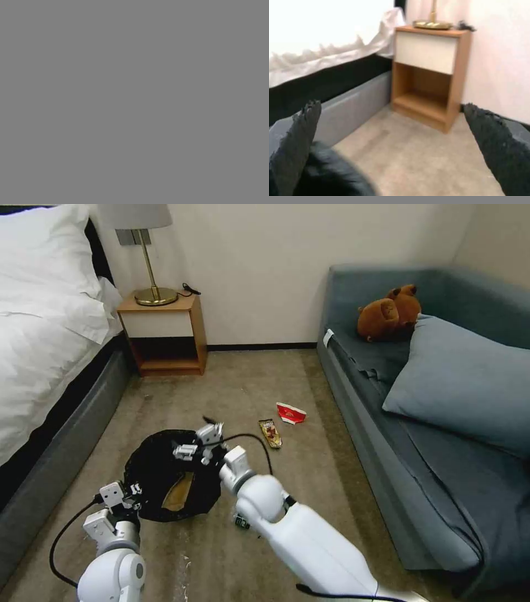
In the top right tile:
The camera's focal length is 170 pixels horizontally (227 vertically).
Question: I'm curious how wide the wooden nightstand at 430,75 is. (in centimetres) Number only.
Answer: 47.7

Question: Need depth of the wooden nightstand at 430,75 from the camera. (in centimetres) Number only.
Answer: 130.4

